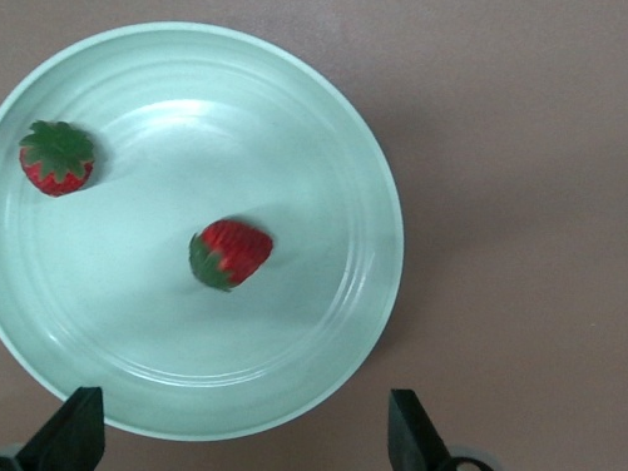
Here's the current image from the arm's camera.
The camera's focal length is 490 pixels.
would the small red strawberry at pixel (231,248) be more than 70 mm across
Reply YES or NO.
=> NO
